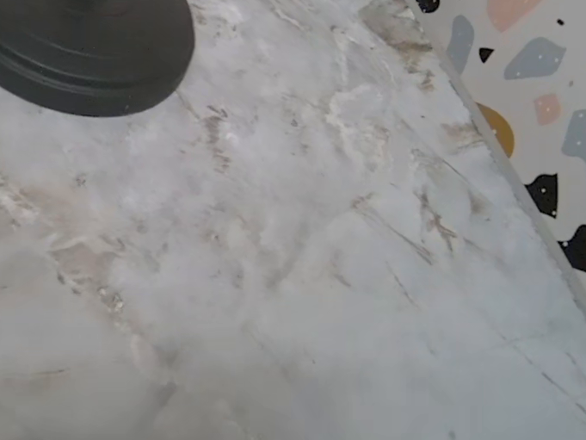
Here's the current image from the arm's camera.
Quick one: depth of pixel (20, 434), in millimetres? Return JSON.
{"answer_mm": 144}
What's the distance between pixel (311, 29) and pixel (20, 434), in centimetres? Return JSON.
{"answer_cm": 25.9}
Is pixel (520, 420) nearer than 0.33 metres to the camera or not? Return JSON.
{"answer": true}
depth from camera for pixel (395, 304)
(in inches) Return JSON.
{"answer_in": 9.5}
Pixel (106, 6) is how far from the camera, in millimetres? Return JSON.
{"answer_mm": 225}
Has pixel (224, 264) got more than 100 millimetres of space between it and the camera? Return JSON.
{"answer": true}
